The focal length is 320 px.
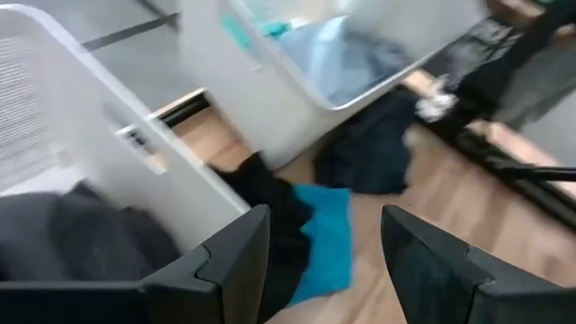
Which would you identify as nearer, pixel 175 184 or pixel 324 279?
pixel 175 184

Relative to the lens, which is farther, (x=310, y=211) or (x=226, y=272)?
(x=310, y=211)

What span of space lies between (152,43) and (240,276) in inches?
88.02

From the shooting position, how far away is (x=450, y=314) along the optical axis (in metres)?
0.065

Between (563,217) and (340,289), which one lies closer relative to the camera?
(340,289)

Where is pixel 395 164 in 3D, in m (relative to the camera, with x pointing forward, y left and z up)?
(0.550, -0.187, -0.005)

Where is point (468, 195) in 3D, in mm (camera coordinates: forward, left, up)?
(604, -350, -65)

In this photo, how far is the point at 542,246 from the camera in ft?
1.874

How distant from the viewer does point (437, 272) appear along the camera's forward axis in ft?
0.228

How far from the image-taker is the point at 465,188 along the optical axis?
0.613 m

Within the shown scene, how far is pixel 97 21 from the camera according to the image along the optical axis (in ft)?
6.581

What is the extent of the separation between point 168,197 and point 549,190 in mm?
740

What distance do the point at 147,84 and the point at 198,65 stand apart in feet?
4.770

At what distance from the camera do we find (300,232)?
16.58 inches

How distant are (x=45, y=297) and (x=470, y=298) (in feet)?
0.217

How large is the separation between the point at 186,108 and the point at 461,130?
1.852ft

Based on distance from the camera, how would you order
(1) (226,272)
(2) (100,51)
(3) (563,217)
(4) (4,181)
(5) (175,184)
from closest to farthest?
1. (1) (226,272)
2. (5) (175,184)
3. (4) (4,181)
4. (3) (563,217)
5. (2) (100,51)

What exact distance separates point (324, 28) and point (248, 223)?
48.7 centimetres

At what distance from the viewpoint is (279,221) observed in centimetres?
42.3

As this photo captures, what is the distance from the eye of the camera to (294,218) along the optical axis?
435 mm

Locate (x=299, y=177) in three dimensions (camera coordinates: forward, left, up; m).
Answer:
(0.536, -0.019, -0.027)

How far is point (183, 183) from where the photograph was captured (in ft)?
0.874

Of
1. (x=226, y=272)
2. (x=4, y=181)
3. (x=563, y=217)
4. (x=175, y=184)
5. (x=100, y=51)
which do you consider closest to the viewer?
(x=226, y=272)
